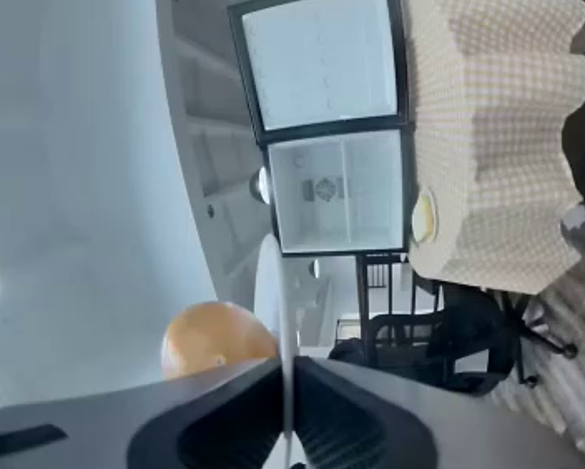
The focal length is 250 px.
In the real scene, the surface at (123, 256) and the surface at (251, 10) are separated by 2.40 m, point to point.
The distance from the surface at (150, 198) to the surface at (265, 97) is 1.65 m.
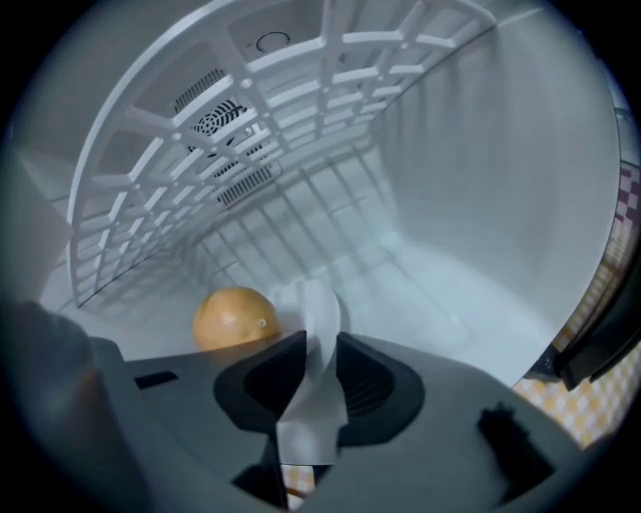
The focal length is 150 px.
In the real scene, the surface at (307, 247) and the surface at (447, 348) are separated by 0.18 m, point to point.
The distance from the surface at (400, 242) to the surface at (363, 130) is 0.15 m.
